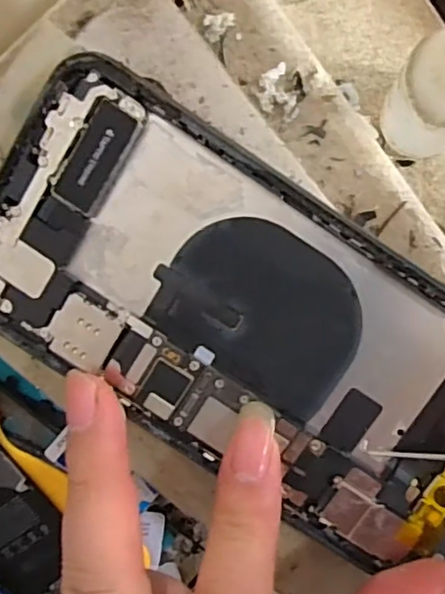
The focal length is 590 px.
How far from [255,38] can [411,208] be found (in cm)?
7.7

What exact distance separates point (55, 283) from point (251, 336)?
0.177 ft

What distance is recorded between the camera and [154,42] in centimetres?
16.3

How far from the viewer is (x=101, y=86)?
0.159 meters

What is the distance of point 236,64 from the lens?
21.3 centimetres

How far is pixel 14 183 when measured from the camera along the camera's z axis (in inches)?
6.35

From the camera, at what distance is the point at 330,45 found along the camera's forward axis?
0.283m

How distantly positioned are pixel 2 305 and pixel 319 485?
3.92 inches

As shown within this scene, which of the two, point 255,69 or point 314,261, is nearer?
point 314,261

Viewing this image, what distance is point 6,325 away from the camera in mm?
163

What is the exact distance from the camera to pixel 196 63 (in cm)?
16.1

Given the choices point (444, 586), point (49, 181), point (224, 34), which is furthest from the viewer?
point (224, 34)

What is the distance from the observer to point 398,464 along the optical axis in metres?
0.155

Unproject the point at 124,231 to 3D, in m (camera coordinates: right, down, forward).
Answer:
(-0.026, -0.017, 0.163)

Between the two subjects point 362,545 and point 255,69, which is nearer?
point 362,545

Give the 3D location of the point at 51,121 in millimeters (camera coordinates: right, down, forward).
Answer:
(-43, -43, 160)

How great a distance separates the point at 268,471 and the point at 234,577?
0.090 ft

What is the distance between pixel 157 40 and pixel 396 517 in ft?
0.460

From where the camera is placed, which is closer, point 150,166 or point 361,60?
point 150,166

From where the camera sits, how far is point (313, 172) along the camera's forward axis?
0.210 m

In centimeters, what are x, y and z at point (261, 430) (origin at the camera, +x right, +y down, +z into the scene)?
(1.0, 3.5, 15.1)

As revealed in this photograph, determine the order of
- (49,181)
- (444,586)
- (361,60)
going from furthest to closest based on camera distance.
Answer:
(361,60) > (49,181) > (444,586)
